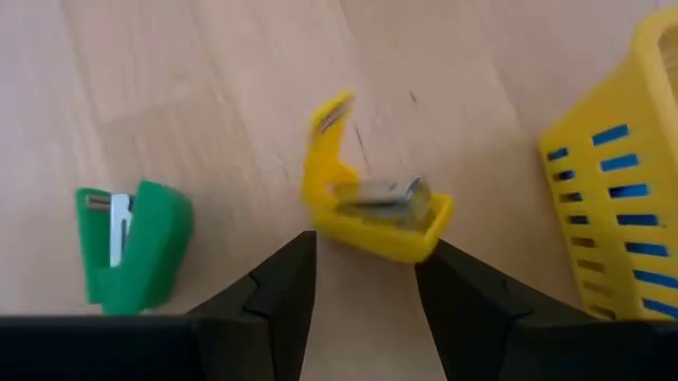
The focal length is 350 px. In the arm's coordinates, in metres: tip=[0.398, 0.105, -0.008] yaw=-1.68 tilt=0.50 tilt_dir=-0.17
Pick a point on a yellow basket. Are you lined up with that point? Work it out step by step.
Yellow basket: at (608, 148)
Going straight down, the gripper lands at: (371, 249)
Gap right in the picture ≈ 0.055 m
Gap up in the picture ≈ 0.026 m
Picture right, in the arm's axes = (cos(yaw), sin(yaw)) = (cos(-1.68), sin(-1.68)) = (-0.109, -0.994)
Picture up, in the arm's axes = (-sin(yaw), cos(yaw)) = (0.994, -0.109)
Move = gap right × picture right + gap up × picture up = 0.055 × (-0.109, -0.994) + 0.026 × (0.994, -0.109) = (0.020, -0.058) m
Goal = tip + move = (0.398, 0.105) + (0.020, -0.058) = (0.418, 0.047) m
Length of the move = √(0.020² + (-0.058)²) = 0.061 m
Lined up (within 0.02 m)? 0.061 ≥ 0.02, so no
